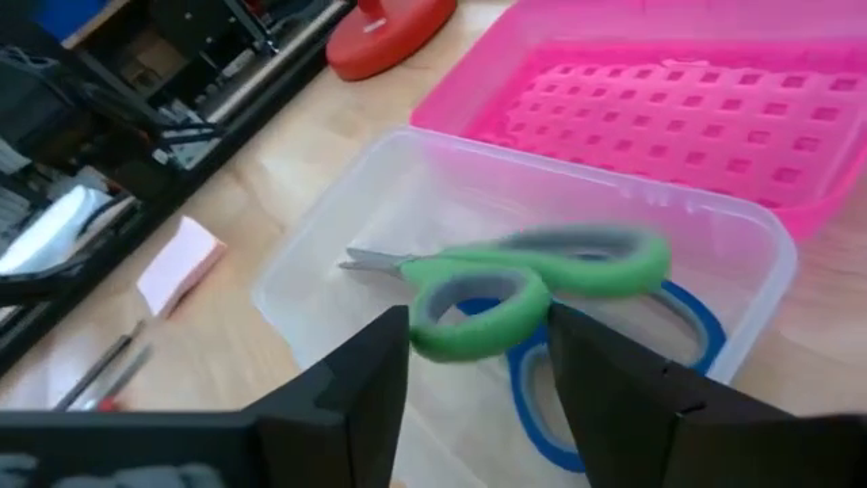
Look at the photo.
To be in line with the blue-handled scissors at (675, 298), the fingertips should slide 2.9 inches right.
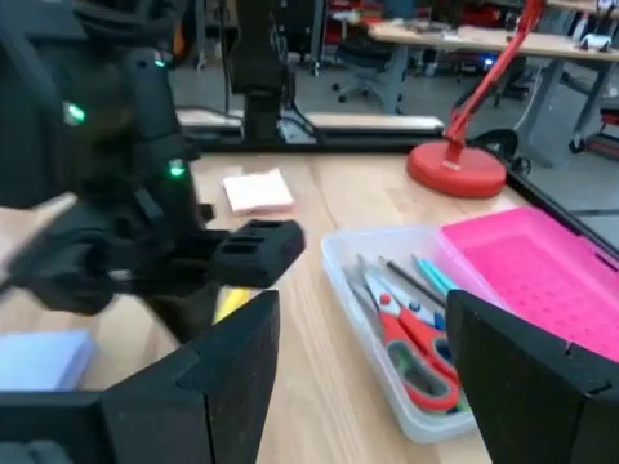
To be in line with the dark pencil at (390, 263), the fingertips should slide 2.3 inches right.
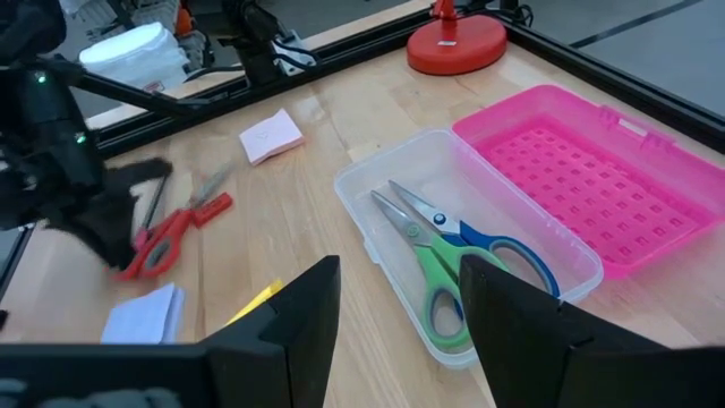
To be in line with the blue-handled scissors at (459, 234), the fingertips should slide 2.8 inches right.
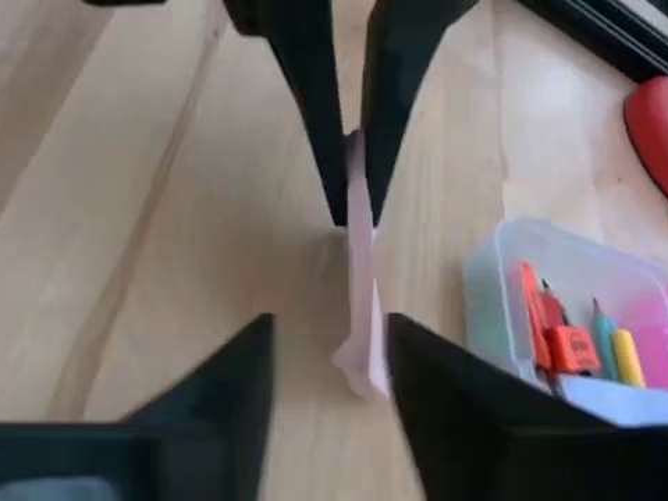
To be in line with the yellow pencil at (622, 340), the fingertips should slide 6.8 inches right.
